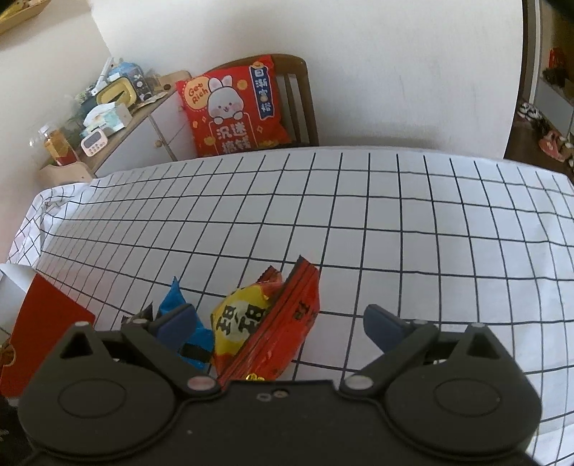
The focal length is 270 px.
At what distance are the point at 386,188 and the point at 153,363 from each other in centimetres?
29.4

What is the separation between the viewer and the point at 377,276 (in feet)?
0.76

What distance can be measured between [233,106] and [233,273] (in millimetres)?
731

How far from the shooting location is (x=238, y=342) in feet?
0.51

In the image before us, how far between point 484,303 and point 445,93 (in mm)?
880

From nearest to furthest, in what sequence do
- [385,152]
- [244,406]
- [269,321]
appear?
[244,406] < [269,321] < [385,152]

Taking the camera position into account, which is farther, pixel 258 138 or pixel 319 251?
pixel 258 138

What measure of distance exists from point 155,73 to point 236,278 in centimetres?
107.0

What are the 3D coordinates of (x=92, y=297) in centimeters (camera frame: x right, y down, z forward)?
(-27.2, 7.6, 30.6)

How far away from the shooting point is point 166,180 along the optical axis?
0.42 meters

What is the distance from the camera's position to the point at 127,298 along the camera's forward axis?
0.949 ft

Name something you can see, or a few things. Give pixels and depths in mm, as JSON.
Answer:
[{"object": "red-and-yellow packet", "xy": [266, 326], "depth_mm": 153}]

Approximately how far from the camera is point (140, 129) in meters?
0.68

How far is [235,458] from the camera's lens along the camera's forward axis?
0.116ft

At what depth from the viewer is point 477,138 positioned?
0.79 meters

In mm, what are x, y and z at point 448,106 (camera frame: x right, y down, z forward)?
(609, -503, 739)

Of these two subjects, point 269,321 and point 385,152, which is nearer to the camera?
point 269,321

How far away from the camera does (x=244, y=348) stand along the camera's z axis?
5.75 inches
